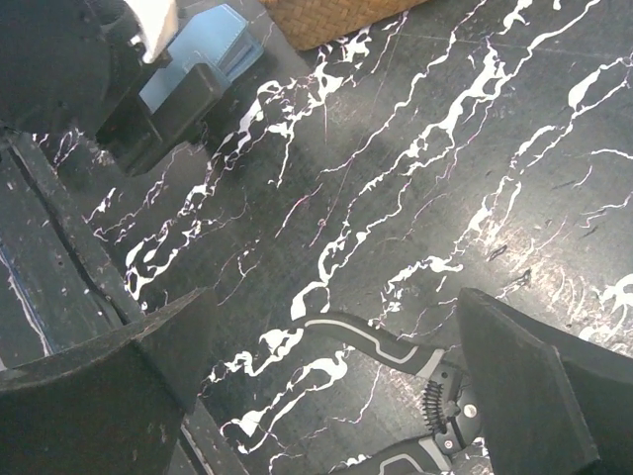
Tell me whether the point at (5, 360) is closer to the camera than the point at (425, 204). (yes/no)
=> No
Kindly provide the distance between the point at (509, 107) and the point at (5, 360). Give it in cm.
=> 49.5 cm
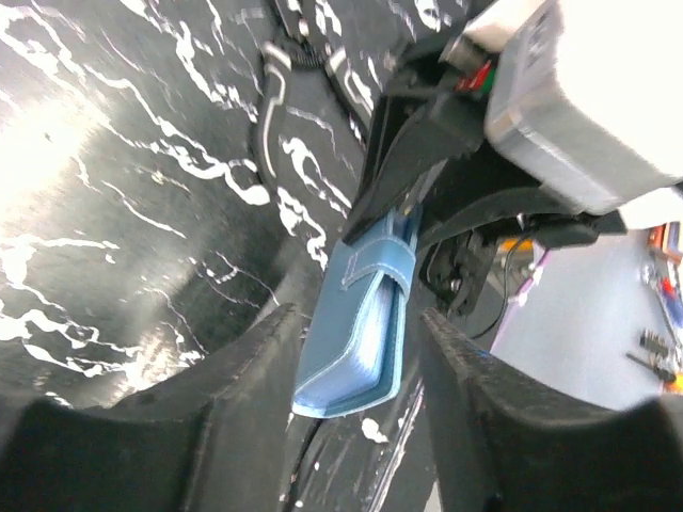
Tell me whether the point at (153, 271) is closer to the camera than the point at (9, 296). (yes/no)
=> No
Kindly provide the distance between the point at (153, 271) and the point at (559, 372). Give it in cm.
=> 44.5 cm
